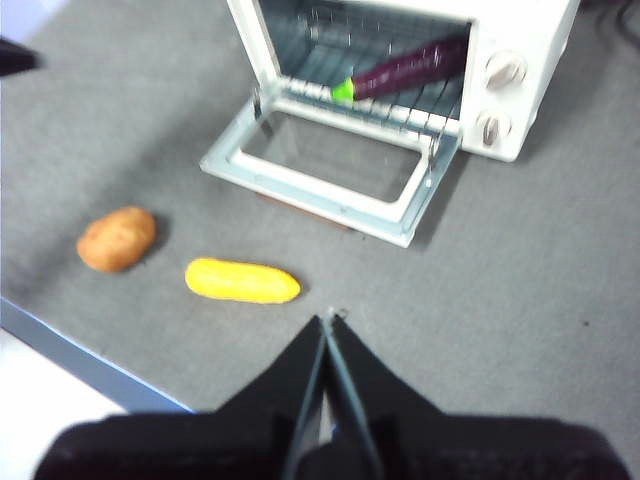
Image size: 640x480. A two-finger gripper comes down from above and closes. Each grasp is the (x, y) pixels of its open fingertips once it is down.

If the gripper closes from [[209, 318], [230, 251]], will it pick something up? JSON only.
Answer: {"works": true}

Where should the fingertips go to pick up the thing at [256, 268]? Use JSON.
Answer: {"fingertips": [[245, 315], [249, 260]]}

